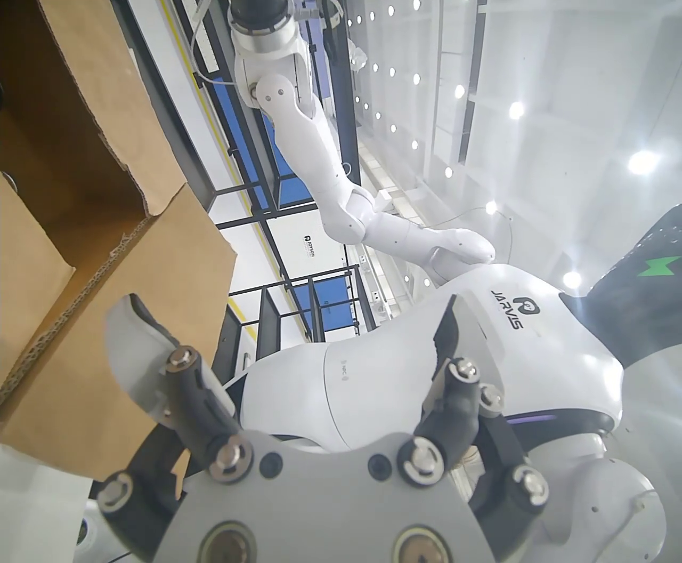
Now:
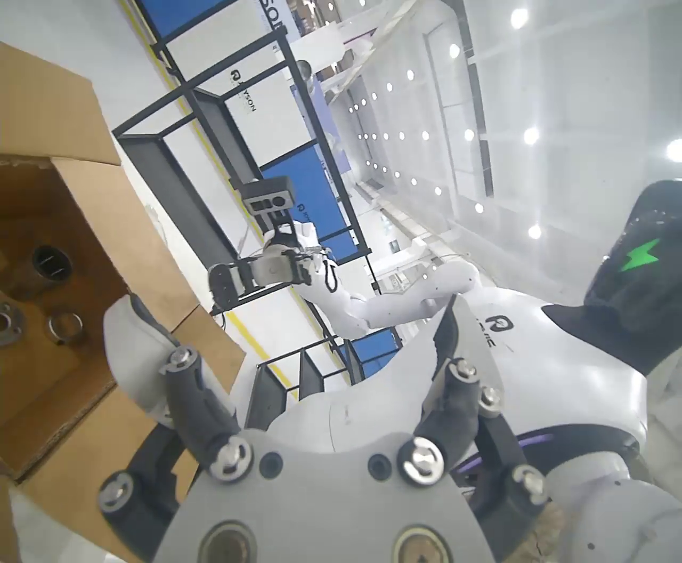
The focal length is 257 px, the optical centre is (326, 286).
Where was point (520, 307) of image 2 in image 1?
[542, 292]
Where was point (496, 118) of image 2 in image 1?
[490, 81]
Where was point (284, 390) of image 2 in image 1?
[239, 324]
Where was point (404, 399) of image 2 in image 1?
[409, 364]
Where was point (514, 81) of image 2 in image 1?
[518, 46]
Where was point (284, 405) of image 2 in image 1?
[237, 339]
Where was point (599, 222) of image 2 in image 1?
[549, 210]
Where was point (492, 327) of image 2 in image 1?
[520, 309]
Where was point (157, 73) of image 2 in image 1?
out of view
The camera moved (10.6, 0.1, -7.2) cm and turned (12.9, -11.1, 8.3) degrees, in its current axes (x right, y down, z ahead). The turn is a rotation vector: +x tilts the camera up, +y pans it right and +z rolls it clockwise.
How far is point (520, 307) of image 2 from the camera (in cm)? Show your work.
Same point in image 1: (542, 292)
Lens distortion: too large to triangulate
Depth ≈ 37.8 cm
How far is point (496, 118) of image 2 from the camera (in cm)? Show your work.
Same point in image 1: (490, 81)
Lens distortion: too large to triangulate
Depth ≈ 397.4 cm
